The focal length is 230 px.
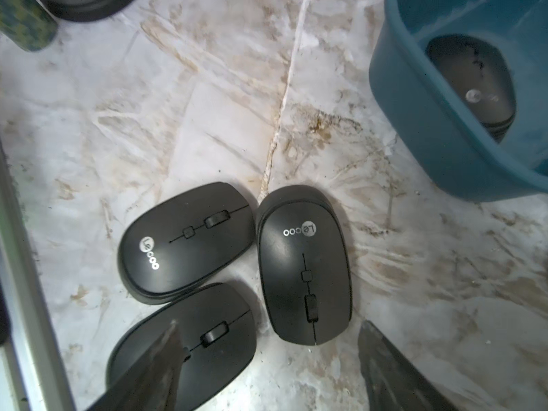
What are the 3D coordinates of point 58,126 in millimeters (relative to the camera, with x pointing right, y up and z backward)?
(-188, 64, -197)

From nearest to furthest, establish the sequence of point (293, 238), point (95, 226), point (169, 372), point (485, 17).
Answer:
point (169, 372) < point (293, 238) < point (95, 226) < point (485, 17)

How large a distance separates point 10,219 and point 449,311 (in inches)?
13.37

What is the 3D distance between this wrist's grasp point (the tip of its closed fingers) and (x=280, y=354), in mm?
78

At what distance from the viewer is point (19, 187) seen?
18.8 cm

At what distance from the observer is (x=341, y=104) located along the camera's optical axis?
0.194 m

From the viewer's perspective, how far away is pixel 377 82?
0.570 ft

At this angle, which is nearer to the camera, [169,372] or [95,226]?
[169,372]

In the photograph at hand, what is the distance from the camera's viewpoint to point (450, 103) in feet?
0.393

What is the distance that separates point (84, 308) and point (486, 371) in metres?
0.281

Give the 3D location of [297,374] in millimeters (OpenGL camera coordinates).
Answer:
(16, -106, -156)

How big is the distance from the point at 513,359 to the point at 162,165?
0.281 metres

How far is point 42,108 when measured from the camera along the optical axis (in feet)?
0.662

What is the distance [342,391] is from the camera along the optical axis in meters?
0.153

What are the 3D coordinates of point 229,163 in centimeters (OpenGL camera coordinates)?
(-3.6, 3.2, -18.6)

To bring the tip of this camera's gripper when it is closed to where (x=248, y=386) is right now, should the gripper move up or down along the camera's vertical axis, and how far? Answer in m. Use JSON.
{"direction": "down", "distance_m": 0.063}

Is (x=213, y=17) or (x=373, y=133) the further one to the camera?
(x=213, y=17)

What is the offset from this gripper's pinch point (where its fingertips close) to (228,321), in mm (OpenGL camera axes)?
(-28, -18, -50)

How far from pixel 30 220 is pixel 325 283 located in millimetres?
233

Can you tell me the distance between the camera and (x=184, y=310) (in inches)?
5.64

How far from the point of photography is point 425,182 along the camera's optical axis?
0.179m

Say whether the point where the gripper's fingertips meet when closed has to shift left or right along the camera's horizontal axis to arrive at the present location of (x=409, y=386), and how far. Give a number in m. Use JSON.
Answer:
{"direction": "right", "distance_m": 0.038}

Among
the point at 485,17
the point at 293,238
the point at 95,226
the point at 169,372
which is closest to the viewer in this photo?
the point at 169,372

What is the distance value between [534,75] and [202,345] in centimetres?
31.7

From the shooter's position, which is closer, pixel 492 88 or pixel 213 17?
pixel 492 88

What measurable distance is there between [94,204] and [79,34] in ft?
0.527

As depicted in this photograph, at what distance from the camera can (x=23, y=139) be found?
196 mm
